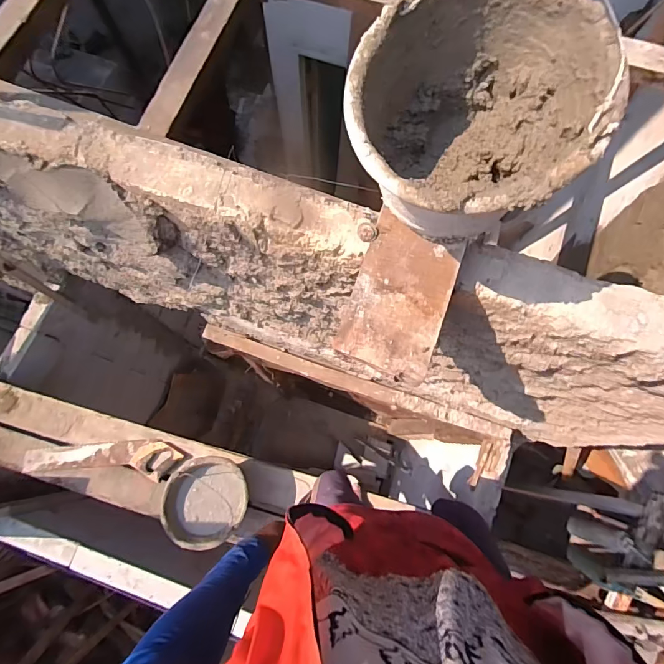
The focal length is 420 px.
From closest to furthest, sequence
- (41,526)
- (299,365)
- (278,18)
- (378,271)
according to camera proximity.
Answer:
(378,271) → (299,365) → (41,526) → (278,18)

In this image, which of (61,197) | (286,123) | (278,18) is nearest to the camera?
(61,197)

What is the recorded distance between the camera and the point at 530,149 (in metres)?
0.45

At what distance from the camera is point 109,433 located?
137.2cm

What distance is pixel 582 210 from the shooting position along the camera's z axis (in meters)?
1.32

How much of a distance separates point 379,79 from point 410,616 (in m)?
0.48

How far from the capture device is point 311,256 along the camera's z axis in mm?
630

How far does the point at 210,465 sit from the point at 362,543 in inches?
35.65

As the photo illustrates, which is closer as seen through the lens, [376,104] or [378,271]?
[376,104]

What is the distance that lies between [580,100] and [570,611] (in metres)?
0.47

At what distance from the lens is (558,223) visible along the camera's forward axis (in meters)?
1.50

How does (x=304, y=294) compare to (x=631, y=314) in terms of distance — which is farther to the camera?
(x=304, y=294)

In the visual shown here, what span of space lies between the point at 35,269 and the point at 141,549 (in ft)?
3.88

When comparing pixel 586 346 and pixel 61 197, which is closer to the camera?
pixel 586 346

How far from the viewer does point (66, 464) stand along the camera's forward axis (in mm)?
1349

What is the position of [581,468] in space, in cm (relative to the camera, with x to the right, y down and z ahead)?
(122.1, 66.5, 207.4)

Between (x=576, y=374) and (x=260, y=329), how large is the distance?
0.77 m

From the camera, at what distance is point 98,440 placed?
53.70 inches

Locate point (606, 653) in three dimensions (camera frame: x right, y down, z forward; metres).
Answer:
(0.196, 0.229, 0.307)

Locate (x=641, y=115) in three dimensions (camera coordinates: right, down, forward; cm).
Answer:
(86.2, -60.4, 115.1)

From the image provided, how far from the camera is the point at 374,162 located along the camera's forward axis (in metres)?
0.36

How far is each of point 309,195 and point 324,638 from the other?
1.694 feet

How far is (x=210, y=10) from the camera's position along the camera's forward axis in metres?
0.79
